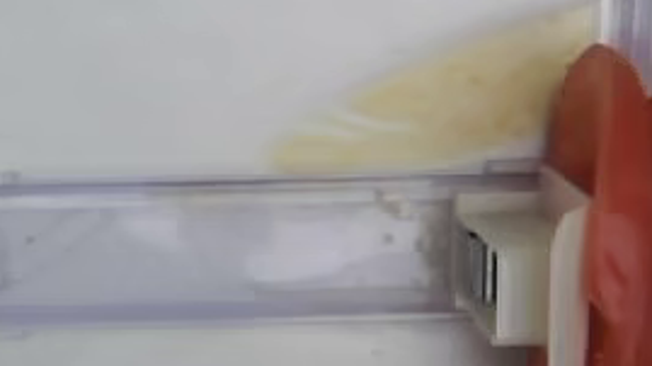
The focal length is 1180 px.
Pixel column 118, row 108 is 0 mm above the work surface.
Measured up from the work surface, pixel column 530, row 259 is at 42 mm.
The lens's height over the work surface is 261 mm.
